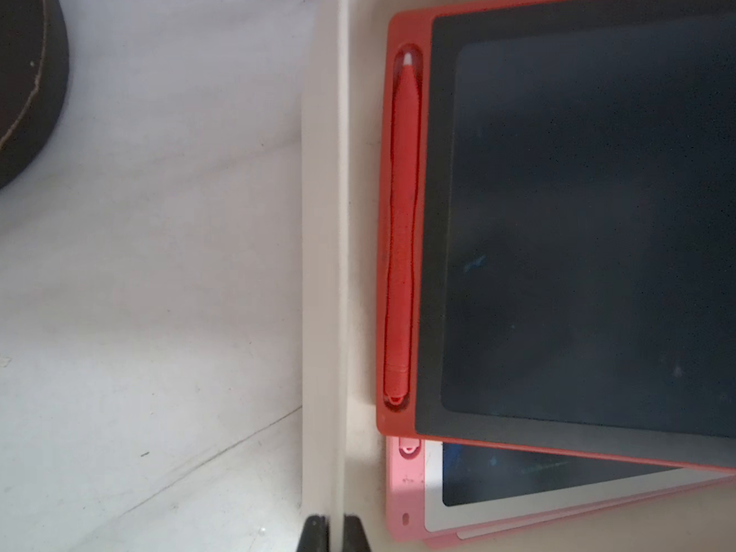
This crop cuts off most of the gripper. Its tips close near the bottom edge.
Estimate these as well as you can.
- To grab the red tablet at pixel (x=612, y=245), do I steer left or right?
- right
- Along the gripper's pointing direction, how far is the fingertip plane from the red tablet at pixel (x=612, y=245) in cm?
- 5.0 cm
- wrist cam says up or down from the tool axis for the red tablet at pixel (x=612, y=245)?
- up
